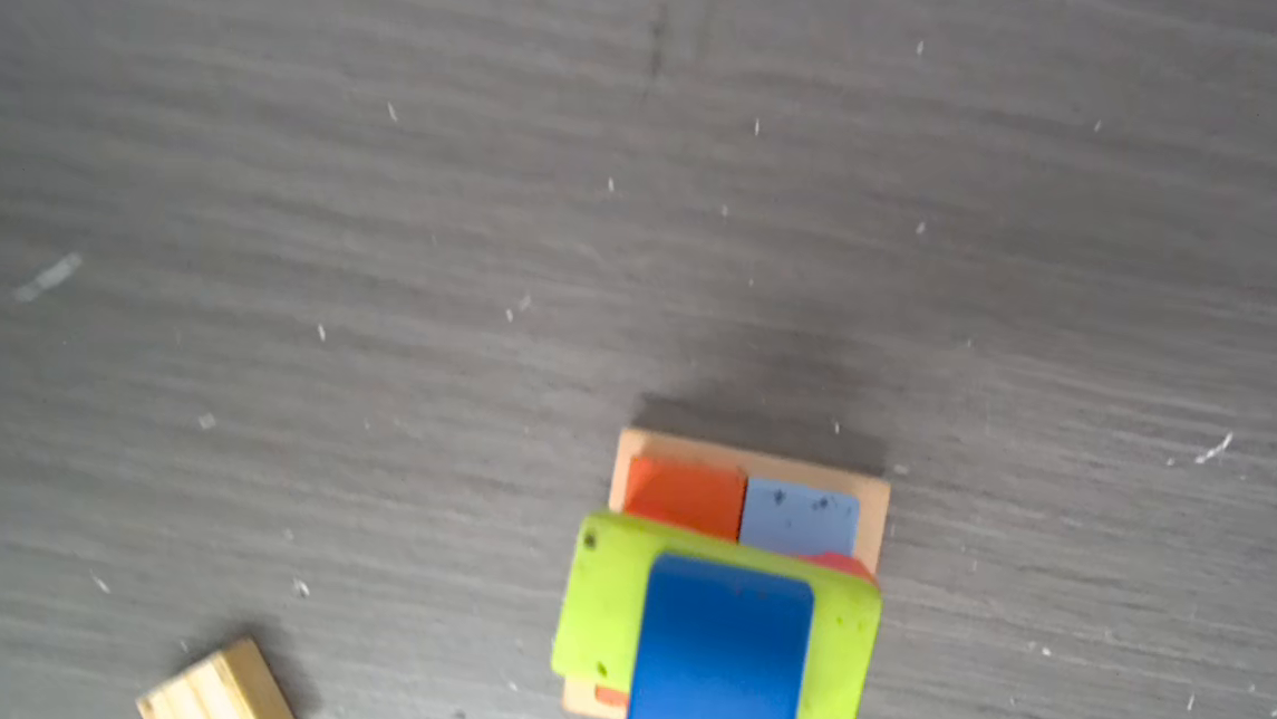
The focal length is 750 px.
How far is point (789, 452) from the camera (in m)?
0.21
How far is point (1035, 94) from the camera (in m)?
0.21
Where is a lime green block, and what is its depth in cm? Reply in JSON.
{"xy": [619, 544], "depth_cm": 14.4}
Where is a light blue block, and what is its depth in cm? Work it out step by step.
Pixel: (797, 520)
Edges: (744, 510), (856, 532)
Apparent span = sqrt((856 - 744)^2 + (532 - 510)^2) = 114 px
Real span: about 2.8 cm
Depth = focal length * real span / apparent span = 750 * 2.8 / 114 = 18.4 cm
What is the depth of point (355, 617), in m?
0.22
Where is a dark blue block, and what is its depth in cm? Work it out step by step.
Pixel: (723, 636)
Edges: (638, 649), (801, 677)
Apparent span = sqrt((801 - 638)^2 + (677 - 649)^2) = 165 px
Real span: about 2.9 cm
Depth = focal length * real span / apparent span = 750 * 2.9 / 165 = 13.2 cm
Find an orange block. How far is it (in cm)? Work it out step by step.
Pixel: (671, 492)
Edges: (626, 485), (743, 506)
Apparent span = sqrt((743 - 626)^2 + (506 - 485)^2) = 119 px
Real span: about 3.0 cm
Depth = focal length * real span / apparent span = 750 * 3.0 / 119 = 18.9 cm
